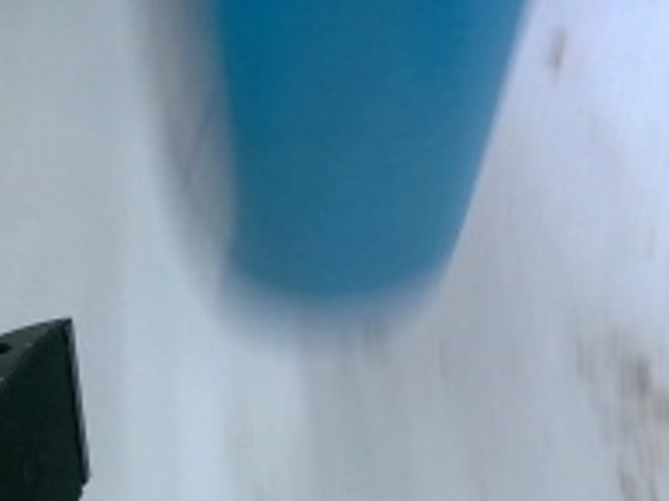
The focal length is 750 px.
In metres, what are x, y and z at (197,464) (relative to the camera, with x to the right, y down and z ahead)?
(-0.039, 0.061, 0.207)

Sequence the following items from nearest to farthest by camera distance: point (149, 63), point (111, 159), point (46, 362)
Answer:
1. point (46, 362)
2. point (111, 159)
3. point (149, 63)

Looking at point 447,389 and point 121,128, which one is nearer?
point 447,389

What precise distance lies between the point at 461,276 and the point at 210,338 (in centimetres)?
8.3

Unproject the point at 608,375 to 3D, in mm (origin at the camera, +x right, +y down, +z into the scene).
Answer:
(83, 38, 228)

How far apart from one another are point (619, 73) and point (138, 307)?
198 millimetres

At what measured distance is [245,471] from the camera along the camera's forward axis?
20.7 centimetres

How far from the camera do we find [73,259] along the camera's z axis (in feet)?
0.784

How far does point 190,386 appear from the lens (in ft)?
0.719

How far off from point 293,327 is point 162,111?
0.098 metres

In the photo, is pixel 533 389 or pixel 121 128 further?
pixel 121 128

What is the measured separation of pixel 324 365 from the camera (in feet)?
0.738

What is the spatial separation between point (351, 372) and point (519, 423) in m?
0.052

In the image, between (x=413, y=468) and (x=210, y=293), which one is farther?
(x=210, y=293)

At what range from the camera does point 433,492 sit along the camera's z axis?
207 mm

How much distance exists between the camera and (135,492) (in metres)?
0.202

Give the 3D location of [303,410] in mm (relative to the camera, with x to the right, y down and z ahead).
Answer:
(-9, 47, 217)

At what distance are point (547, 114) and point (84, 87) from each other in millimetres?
170

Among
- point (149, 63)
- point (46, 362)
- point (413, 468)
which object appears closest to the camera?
point (46, 362)

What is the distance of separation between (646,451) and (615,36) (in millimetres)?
166

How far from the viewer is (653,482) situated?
8.34 inches

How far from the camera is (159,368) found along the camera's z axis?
0.726 ft

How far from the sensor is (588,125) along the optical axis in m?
0.278
